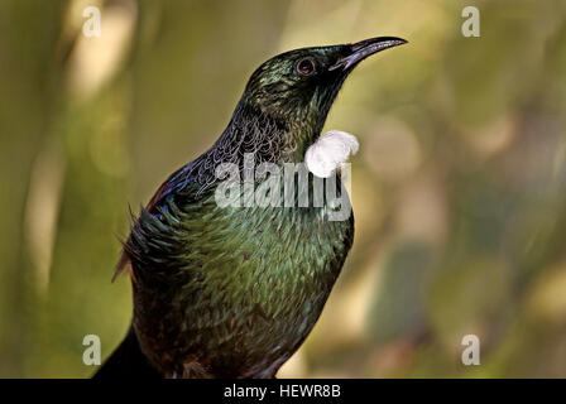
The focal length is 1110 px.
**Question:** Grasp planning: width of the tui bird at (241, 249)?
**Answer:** Roughly 7 cm.

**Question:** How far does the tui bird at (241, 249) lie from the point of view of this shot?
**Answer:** I'd say 40 cm.

